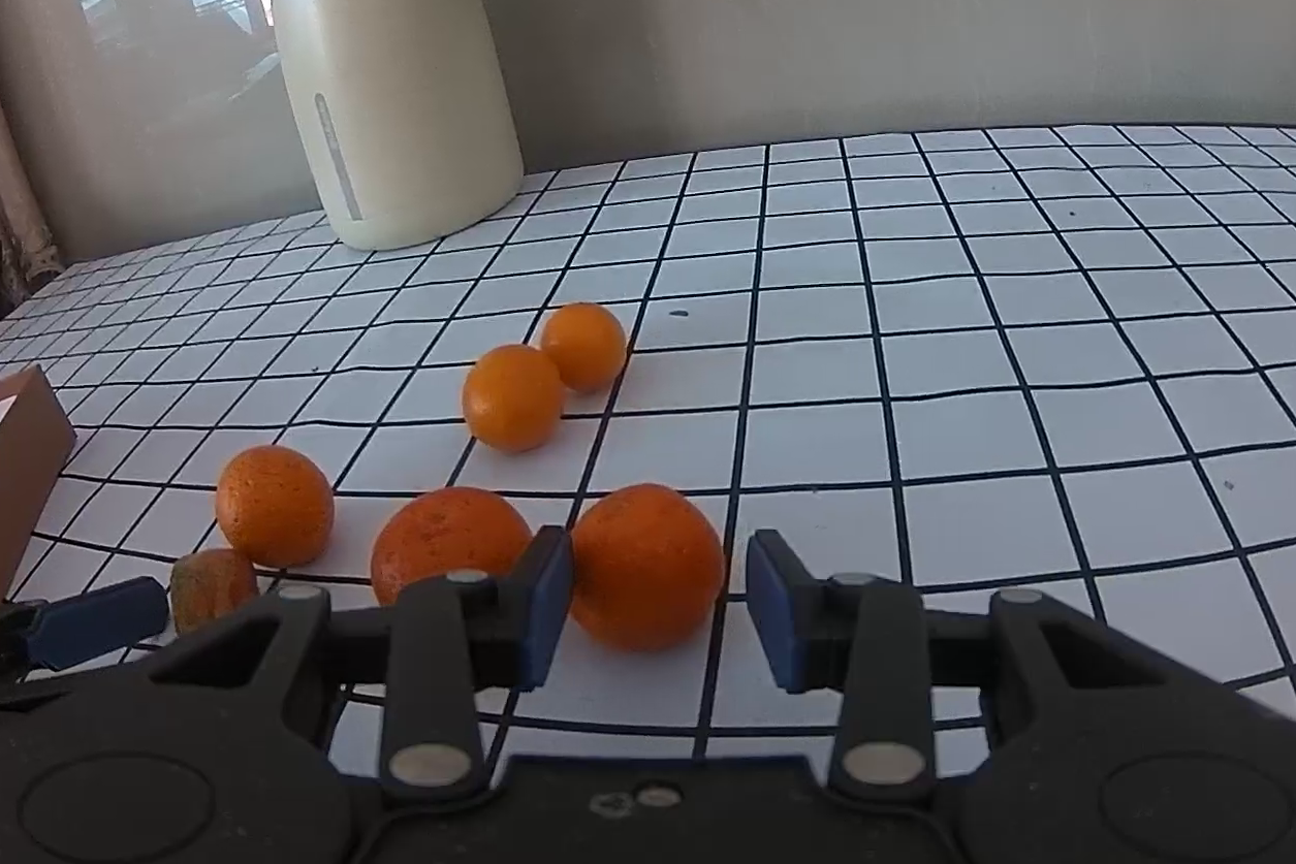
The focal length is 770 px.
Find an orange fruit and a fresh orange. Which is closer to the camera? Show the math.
Orange fruit: pixel (446, 531), depth ≈ 17.9 cm
Fresh orange: pixel (583, 340), depth ≈ 26.6 cm
Depths: 17.9 < 26.6
Closer: orange fruit
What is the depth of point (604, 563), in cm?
14.7
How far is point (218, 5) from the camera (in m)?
0.514
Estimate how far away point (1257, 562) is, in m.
0.154
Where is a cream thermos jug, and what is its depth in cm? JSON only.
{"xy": [377, 9], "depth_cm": 37.6}
